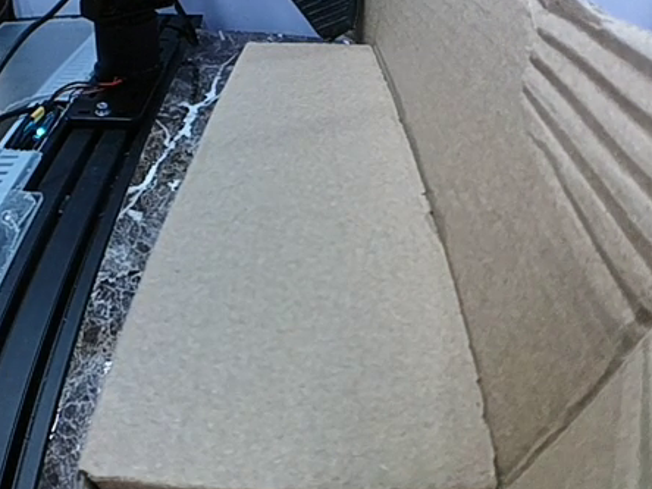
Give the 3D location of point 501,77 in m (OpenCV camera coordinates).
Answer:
(0.027, -0.025, 0.071)

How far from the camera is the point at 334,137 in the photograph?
0.361 ft

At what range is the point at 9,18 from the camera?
559mm

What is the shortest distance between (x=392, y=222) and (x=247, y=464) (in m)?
0.05

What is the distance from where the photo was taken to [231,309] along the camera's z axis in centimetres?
6.7

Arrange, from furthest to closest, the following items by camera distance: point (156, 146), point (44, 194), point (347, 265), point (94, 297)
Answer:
point (156, 146) → point (44, 194) → point (94, 297) → point (347, 265)

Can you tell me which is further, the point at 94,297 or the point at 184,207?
the point at 94,297

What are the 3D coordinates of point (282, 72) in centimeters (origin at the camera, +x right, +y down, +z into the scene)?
(-1.2, -5.1, 14.2)

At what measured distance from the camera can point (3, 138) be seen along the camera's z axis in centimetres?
36.3

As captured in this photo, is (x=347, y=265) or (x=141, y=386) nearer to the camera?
(x=141, y=386)

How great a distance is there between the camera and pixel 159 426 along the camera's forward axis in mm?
52

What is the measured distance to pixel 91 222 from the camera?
11.99 inches

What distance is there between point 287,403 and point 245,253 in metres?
0.03

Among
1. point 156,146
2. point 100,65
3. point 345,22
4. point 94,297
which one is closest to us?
point 345,22

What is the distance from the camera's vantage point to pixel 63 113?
38.5cm

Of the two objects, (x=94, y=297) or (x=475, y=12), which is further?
(x=94, y=297)

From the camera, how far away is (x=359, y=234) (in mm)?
82

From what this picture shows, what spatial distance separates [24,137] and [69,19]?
0.32 m

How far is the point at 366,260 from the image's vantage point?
7.7 cm

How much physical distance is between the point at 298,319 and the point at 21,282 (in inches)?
10.15

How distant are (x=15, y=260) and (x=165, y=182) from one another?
0.393 feet

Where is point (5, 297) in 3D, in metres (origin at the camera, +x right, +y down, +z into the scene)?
(-0.182, 0.030, 0.245)

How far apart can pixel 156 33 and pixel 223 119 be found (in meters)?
0.38
